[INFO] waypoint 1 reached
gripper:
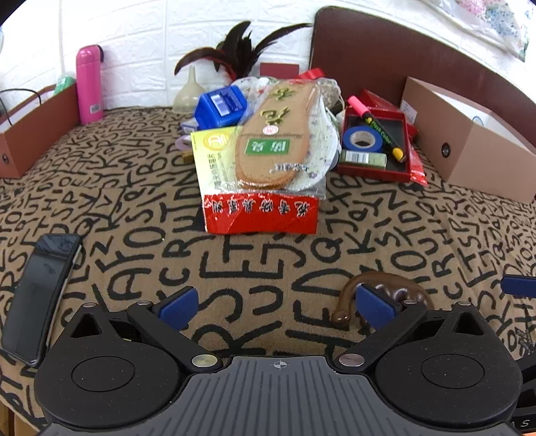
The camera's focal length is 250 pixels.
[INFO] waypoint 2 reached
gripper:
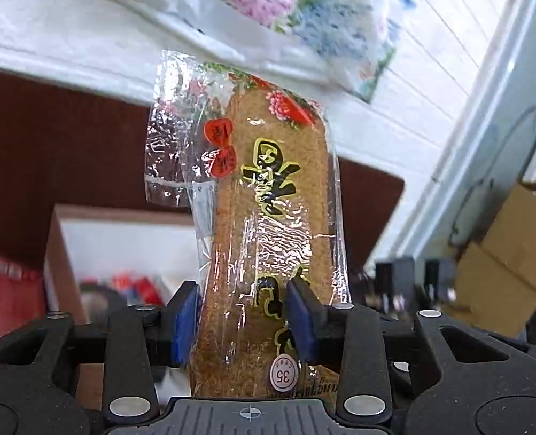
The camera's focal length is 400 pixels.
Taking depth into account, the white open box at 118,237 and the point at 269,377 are 33.9 cm apart.
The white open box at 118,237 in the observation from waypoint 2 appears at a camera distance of 42.7 cm.
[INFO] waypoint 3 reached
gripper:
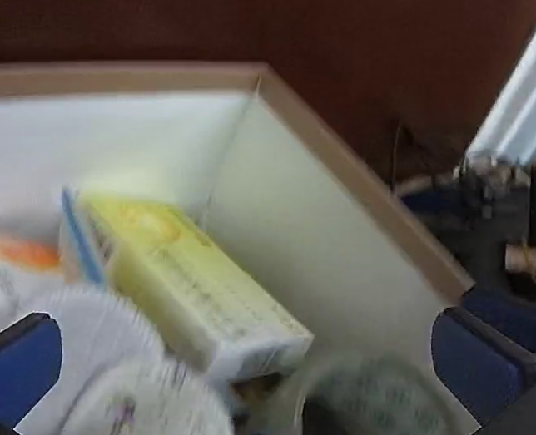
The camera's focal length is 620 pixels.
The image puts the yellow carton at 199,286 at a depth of 27.6 cm.
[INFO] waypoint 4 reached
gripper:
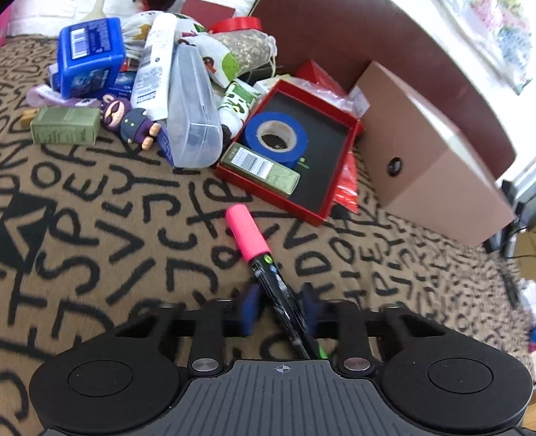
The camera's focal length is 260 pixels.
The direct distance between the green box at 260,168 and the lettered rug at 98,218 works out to 12.7 cm.
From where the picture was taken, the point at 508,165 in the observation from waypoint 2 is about 130.2 cm away.
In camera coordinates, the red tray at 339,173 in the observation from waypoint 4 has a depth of 22.8 cm.
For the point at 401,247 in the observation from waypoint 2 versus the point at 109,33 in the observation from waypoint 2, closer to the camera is the point at 109,33 in the observation from waypoint 2.
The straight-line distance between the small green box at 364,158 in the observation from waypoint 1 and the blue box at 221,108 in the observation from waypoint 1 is 19.1 cm.
